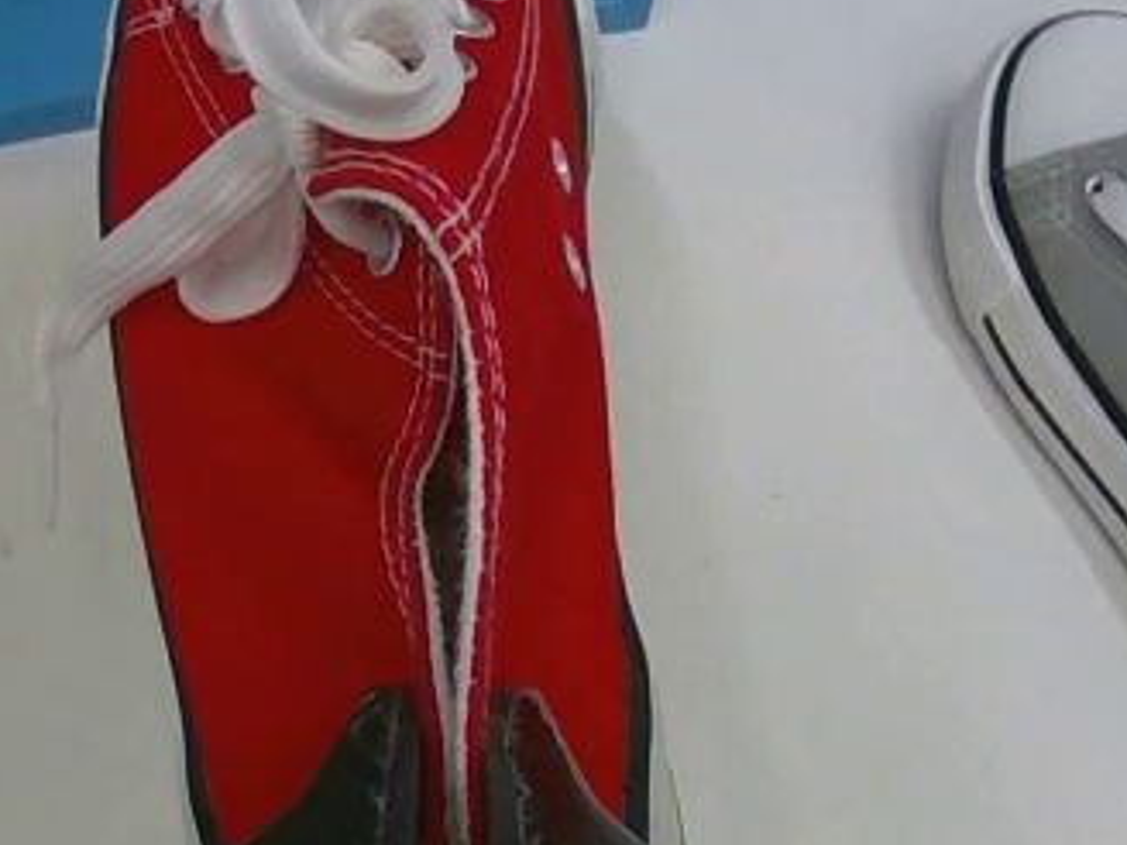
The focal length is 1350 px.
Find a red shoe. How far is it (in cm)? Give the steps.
Position in the image: (355, 32)
Edges: (134, 468), (607, 429)
Size in pixels = √((607 - 134)² + (468 - 429)²) = 475 px
Physical size ≈ 6.0 cm
Distance = focal length × physical size / size in pixels = 1350 × 6.0 / 475 = 17.1 cm
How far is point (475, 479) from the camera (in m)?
0.147
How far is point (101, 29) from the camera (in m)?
0.380
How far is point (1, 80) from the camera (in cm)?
36.7
